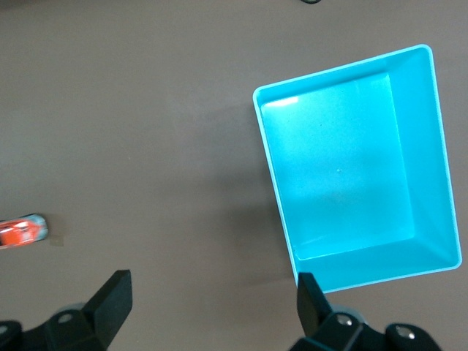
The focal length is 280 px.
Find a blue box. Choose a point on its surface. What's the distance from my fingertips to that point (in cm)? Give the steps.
Where the fingertips would meet: at (217, 279), depth ≈ 16.4 cm
Blue box: at (351, 168), depth ≈ 49.2 cm
Ahead = object depth − fingertip depth = 49.2 − 16.4 = 32.8 cm
Right of the fingertips ≈ 21.2 cm
Down from the fingertips ≈ -7.4 cm
Distance = √(ahead² + right² + down²) = √(32.8² + 21.2² + (-7.4)²) = 39.7 cm
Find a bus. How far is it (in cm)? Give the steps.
Pixel: (22, 232)
Edge pixels: (19, 218), (25, 244)
Size in the image = √((25 − 19)² + (244 − 218)²) = 27 px
Physical size ≈ 5.0 cm
Distance from the camera = focal length × physical size ÷ size in the image = 280 × 5.0 ÷ 27 = 51.9 cm
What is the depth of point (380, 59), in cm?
37.9
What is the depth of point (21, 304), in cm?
58.1
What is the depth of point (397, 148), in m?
0.48
